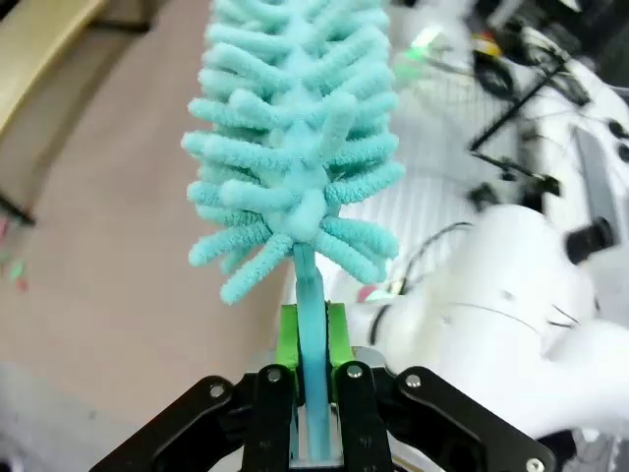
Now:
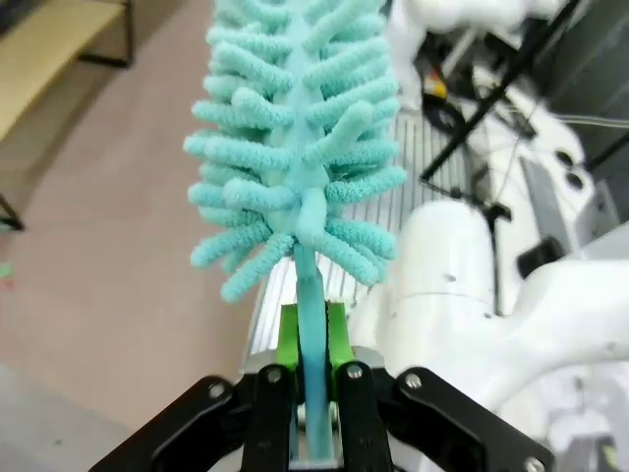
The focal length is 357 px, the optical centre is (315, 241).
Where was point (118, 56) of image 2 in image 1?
[134, 19]
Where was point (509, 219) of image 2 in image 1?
[558, 193]
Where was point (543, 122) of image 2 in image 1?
[598, 91]
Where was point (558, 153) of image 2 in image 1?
[611, 124]
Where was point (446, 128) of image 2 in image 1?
[498, 91]
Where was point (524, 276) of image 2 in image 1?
[574, 262]
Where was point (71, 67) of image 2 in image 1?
[80, 37]
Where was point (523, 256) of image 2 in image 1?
[573, 236]
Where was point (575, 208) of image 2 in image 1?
[625, 183]
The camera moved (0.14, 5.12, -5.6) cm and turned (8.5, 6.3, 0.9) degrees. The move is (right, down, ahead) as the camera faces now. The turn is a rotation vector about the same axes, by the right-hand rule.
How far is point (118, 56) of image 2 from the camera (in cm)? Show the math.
Same point in image 1: (134, 19)
Lens distortion: too large to triangulate
Estimated depth ≈ 61.7 cm
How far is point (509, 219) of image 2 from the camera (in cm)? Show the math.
Same point in image 1: (558, 193)
Lens distortion: too large to triangulate
Estimated depth ≈ 81.7 cm
